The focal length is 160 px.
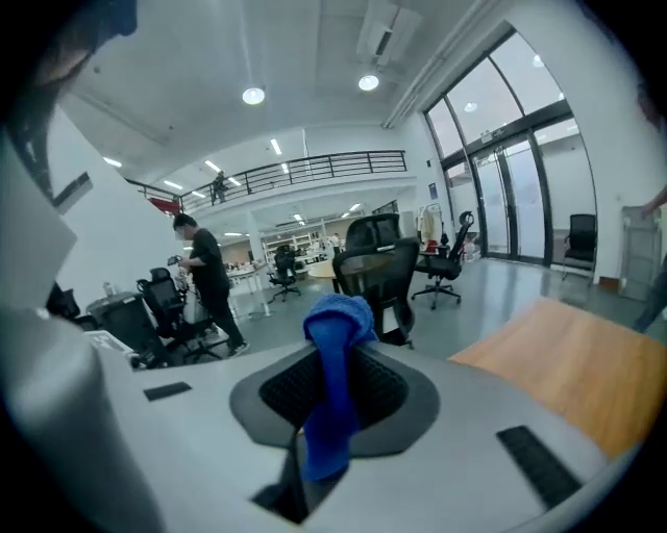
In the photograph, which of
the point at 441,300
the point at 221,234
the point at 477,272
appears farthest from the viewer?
the point at 221,234

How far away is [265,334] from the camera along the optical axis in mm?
1988

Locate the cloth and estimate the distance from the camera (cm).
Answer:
[334,401], 7.9 cm

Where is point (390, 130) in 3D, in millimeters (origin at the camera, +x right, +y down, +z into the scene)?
(2033, -4738, 4568)

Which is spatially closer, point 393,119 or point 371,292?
point 371,292

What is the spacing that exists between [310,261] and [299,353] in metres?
4.918

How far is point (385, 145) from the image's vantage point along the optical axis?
4.610 metres

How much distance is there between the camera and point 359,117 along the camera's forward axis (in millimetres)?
4151

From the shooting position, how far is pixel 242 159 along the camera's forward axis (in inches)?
181.36

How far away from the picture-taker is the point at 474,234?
125.98 inches

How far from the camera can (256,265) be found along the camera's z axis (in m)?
3.697

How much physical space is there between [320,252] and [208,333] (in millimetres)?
3637

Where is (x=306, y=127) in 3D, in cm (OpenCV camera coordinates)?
(-91.6, -450.0, 432.3)

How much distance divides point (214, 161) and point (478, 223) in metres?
8.646

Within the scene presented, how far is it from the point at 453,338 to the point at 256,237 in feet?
15.577

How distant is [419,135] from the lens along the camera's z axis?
3.701m

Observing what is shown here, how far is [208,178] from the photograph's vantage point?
4.851 meters

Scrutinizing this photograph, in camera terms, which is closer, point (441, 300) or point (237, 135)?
point (441, 300)
